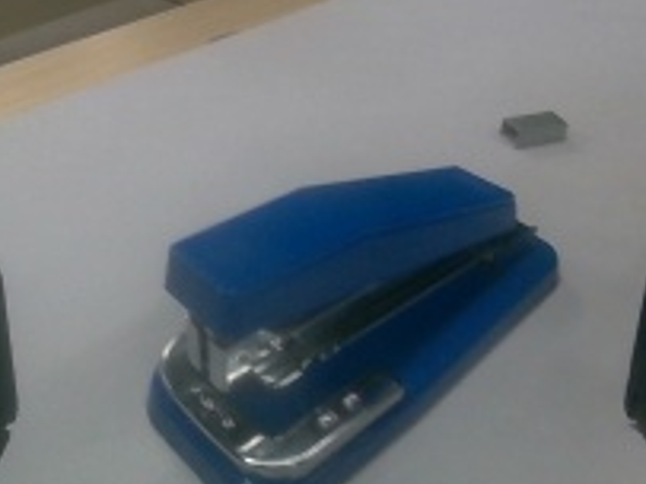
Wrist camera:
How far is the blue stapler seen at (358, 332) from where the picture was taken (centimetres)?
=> approximately 18.1 centimetres
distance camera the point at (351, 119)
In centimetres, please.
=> approximately 31.5 centimetres
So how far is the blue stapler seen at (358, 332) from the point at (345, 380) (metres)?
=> approximately 0.013 metres
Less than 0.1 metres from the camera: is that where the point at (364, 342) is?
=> no
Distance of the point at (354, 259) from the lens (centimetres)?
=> approximately 16.3 centimetres
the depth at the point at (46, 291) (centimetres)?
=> approximately 22.1 centimetres
